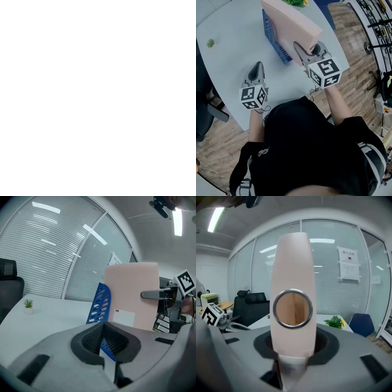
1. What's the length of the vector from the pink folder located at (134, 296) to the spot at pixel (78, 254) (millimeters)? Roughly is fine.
752 millimetres.
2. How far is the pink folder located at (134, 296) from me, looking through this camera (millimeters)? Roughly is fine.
194 millimetres.
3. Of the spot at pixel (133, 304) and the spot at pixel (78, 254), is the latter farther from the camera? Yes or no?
Yes.
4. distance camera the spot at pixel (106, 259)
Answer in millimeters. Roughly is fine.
888 millimetres.
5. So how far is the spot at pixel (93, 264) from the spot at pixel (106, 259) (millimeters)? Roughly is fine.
268 millimetres.
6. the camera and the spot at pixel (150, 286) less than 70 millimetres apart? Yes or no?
No.
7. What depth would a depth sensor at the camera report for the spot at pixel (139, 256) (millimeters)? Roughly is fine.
1618 millimetres.
